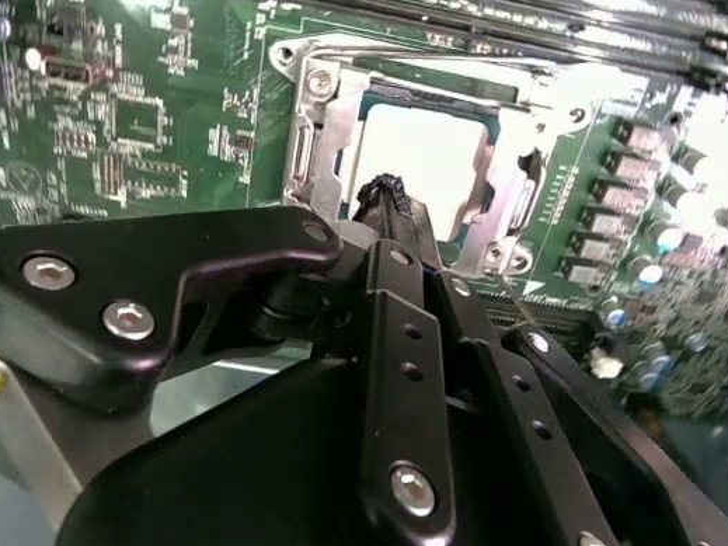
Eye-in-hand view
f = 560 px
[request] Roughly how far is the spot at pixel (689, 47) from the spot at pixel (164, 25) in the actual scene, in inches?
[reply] 6.3
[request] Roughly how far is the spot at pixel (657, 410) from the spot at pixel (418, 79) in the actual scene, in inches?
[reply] 7.0
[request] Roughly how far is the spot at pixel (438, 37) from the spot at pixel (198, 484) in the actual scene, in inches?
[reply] 5.8
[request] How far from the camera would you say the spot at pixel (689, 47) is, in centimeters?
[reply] 16.5
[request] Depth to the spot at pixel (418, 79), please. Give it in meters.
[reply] 0.171
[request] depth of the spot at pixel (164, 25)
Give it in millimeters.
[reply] 165
